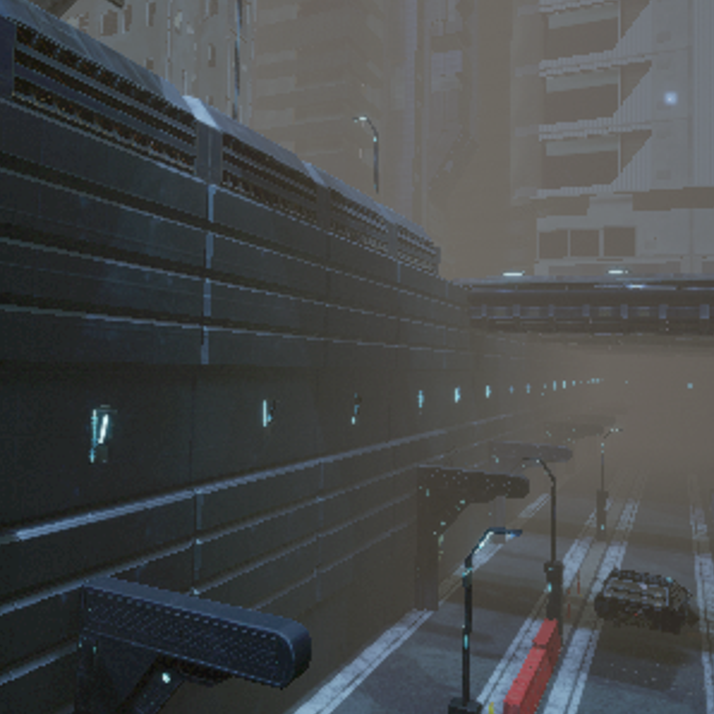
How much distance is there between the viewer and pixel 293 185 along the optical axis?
19.2 metres

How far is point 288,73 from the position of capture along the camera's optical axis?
64.0 meters

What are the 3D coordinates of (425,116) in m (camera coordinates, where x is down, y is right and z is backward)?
(-22.44, 5.80, -72.09)

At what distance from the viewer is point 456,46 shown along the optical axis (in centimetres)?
7160

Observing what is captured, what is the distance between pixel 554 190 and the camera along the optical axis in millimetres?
73398

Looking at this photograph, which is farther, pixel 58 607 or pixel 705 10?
pixel 705 10

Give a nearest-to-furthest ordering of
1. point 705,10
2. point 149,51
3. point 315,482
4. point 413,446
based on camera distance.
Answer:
point 315,482 < point 413,446 < point 149,51 < point 705,10

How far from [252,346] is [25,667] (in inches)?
314

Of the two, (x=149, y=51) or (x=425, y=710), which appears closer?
(x=425, y=710)

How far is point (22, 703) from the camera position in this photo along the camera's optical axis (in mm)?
10386

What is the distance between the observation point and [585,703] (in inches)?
858

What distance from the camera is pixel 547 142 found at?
74.2 metres

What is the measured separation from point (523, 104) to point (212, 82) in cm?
4364

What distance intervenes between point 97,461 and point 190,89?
31.4 meters

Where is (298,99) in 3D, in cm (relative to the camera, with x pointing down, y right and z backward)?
(-2180, -520, -6357)

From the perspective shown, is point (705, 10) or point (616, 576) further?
point (705, 10)

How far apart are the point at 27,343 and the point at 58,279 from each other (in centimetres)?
113

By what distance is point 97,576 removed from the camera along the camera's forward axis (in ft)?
39.0

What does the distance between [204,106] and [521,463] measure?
90.7ft

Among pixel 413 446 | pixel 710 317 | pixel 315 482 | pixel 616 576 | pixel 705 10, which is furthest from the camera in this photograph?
pixel 705 10

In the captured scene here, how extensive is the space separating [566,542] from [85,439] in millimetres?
33662

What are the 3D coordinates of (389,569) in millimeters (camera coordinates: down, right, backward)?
(6863, 808, -26274)

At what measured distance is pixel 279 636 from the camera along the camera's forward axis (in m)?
10.2
